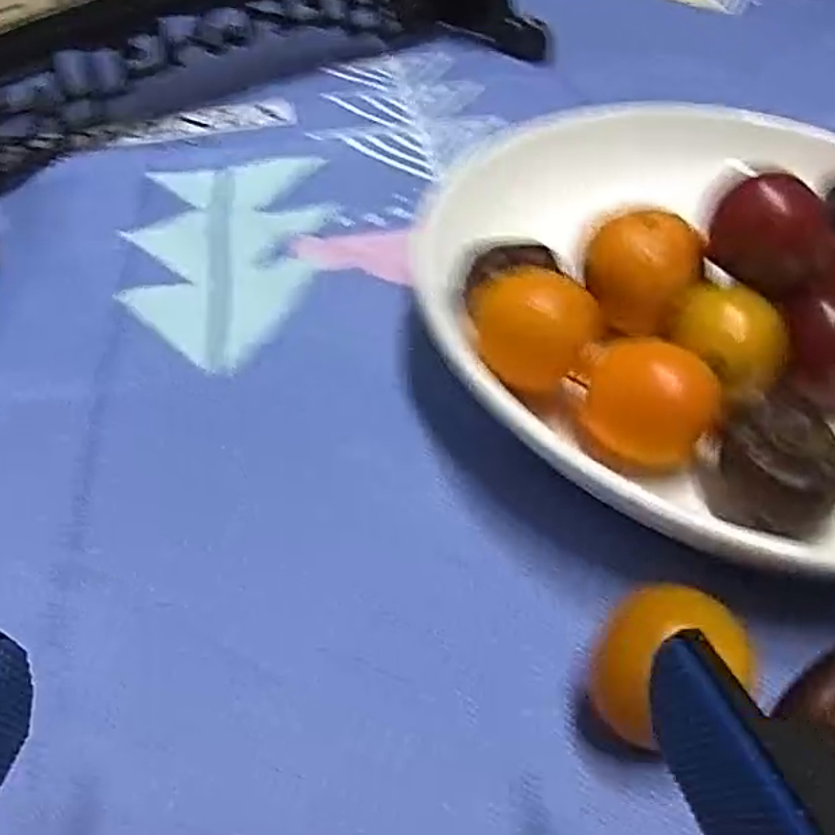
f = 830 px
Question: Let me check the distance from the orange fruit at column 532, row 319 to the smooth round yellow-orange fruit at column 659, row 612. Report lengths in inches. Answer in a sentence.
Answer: From the orange fruit at column 532, row 319 to the smooth round yellow-orange fruit at column 659, row 612 it is 3.6 in.

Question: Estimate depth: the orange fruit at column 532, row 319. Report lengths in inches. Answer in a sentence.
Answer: From the viewpoint of this photo, the orange fruit at column 532, row 319 is 8.7 in away.

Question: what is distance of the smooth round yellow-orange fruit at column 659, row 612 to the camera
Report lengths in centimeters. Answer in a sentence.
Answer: The smooth round yellow-orange fruit at column 659, row 612 sits 16.5 cm from the camera.

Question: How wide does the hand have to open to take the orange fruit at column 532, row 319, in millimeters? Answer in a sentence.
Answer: The orange fruit at column 532, row 319 measures 34 mm across.

